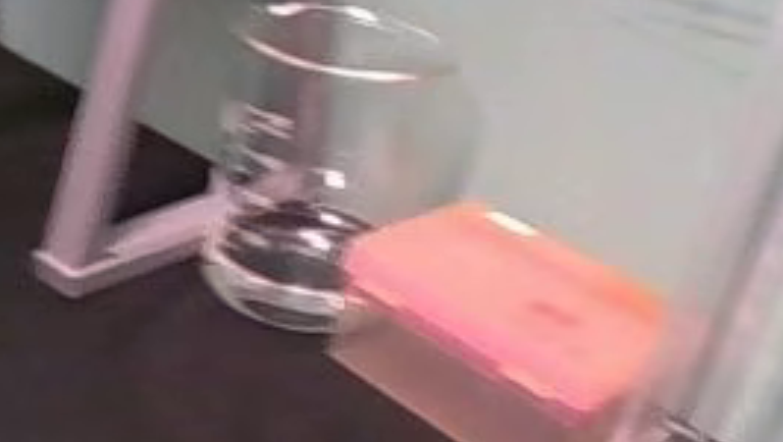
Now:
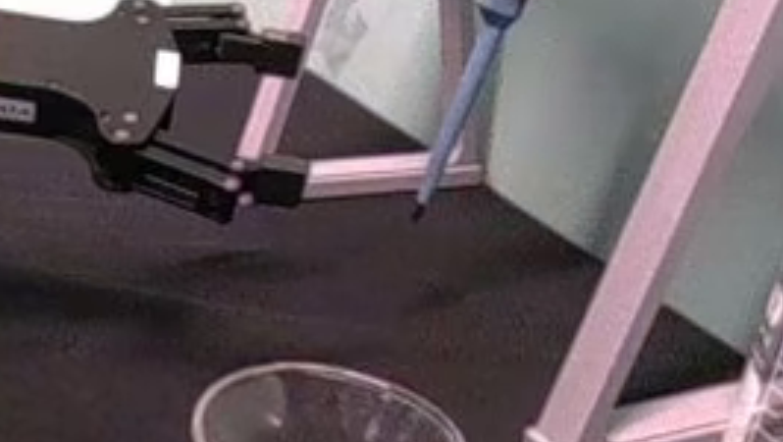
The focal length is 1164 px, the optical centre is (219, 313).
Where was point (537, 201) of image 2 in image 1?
[45, 54]
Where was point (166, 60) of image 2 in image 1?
out of view
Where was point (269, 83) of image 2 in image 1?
out of view
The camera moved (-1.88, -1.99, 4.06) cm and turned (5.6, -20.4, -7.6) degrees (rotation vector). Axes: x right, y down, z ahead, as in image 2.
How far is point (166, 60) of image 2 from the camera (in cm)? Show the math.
Match in image 1: out of view, so can't triangulate
Estimated depth ≈ 43.5 cm
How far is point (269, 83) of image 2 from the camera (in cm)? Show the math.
Match in image 1: out of view, so can't triangulate
Estimated depth ≈ 62.9 cm
